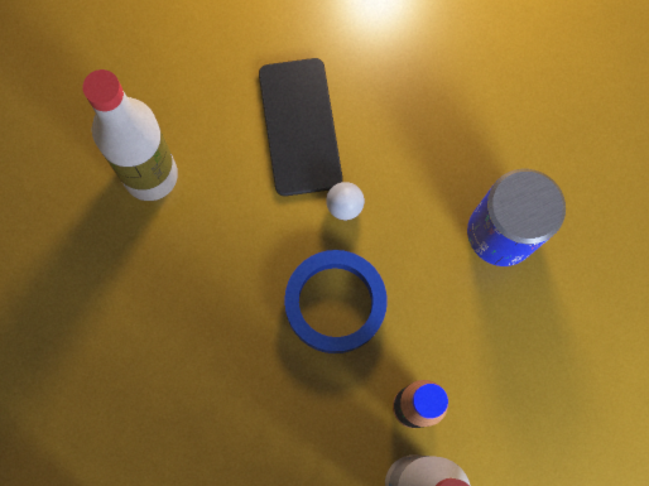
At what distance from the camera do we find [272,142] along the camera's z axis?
924mm

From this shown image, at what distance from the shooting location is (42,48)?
952 mm

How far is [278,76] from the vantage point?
3.091ft

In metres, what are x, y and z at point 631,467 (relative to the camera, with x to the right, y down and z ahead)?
(0.309, 0.226, 0.862)

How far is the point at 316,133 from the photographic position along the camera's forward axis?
92.8 centimetres

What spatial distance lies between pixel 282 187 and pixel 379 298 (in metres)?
0.16

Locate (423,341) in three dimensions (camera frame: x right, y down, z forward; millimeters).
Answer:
(103, 102, 886)

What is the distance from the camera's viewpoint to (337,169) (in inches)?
36.17

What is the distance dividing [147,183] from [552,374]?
45.8cm

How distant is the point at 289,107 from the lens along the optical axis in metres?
0.93

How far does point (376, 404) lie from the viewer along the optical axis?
2.854 ft

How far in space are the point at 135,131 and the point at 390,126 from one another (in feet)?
0.99

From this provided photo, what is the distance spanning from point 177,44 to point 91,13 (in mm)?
106

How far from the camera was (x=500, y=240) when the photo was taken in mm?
821

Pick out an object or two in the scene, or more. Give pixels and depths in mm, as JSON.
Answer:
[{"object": "bottle", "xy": [421, 404], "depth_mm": 750}, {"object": "can", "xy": [517, 217], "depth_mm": 805}, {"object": "phone", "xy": [299, 126], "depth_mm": 929}]
